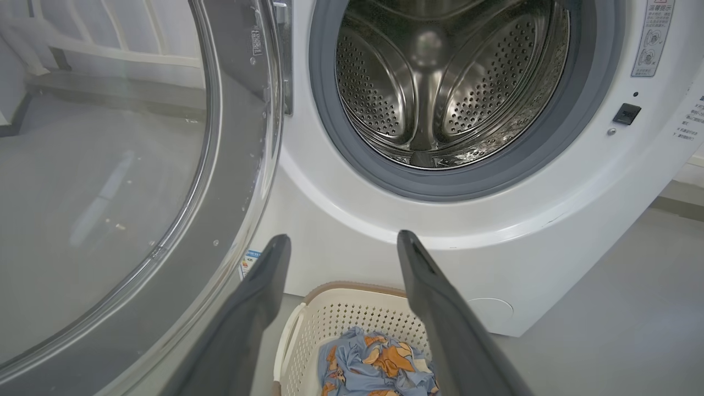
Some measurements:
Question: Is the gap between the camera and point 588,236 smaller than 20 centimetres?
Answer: no

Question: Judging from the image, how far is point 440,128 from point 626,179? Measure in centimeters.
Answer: 34.5

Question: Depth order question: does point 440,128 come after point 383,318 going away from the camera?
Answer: yes

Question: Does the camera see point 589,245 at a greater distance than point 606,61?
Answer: yes

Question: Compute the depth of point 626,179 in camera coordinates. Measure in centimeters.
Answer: 30.0

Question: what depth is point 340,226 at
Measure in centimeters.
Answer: 40.1

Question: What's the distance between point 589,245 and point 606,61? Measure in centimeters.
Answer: 24.1

